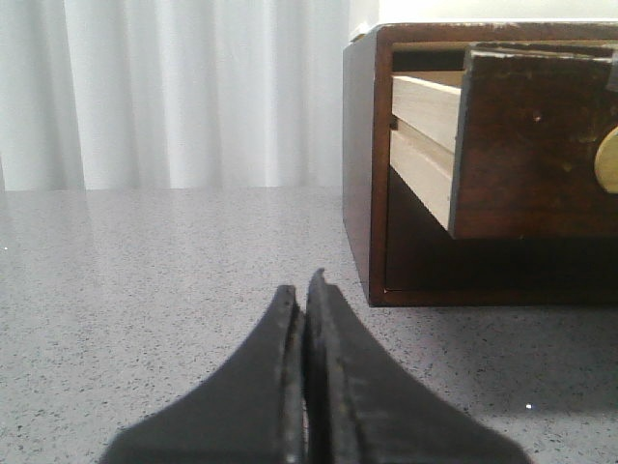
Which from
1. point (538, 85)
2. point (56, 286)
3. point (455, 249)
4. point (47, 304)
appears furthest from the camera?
point (56, 286)

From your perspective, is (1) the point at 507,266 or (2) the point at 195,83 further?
(2) the point at 195,83

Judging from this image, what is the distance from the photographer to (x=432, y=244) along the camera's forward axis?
1.192 feet

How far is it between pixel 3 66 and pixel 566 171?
81.6 cm

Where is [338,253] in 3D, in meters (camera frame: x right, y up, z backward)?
(0.030, -0.045, -0.495)

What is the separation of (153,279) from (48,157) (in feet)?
1.53

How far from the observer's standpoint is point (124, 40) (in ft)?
2.39

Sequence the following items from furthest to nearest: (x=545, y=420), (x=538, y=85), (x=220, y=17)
(x=220, y=17), (x=545, y=420), (x=538, y=85)

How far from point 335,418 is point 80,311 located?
36.2 cm

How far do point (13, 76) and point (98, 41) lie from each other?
14.8 cm

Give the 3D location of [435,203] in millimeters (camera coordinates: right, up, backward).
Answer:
(62, 3, -232)

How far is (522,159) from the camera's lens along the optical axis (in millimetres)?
196

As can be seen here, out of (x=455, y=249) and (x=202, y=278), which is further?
(x=202, y=278)

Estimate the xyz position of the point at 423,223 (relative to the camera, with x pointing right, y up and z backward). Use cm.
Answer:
(8.6, -1.0, -35.9)

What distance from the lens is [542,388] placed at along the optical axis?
28.1 centimetres

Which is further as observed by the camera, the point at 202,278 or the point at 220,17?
the point at 220,17

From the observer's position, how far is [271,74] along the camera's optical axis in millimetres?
750

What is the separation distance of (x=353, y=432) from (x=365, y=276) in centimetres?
33.5

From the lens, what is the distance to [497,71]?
0.18m

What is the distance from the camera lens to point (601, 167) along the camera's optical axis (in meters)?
0.19

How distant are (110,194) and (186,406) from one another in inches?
30.15

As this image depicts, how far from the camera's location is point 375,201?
35.7 cm

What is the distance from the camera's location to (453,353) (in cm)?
31.6
